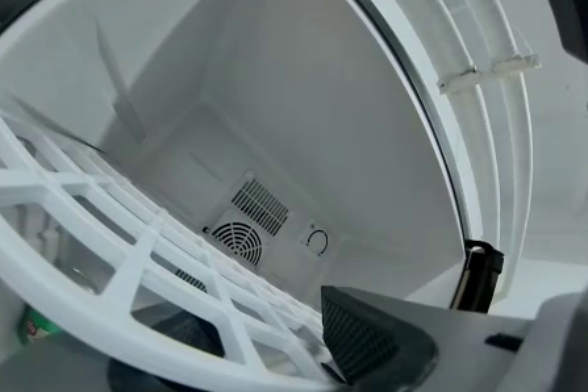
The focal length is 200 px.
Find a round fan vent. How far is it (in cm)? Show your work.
Pixel: (241, 238)
Opposite edges: (217, 228), (261, 250)
Apparent size = √((261 − 217)² + (250 − 228)²) = 49 px
Real size ≈ 6.9 cm
Depth = focal length × real size / apparent size = 200 × 6.9 / 49 = 28.2 cm
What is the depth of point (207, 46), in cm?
13.5
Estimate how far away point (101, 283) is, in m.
0.186
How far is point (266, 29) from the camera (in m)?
0.115
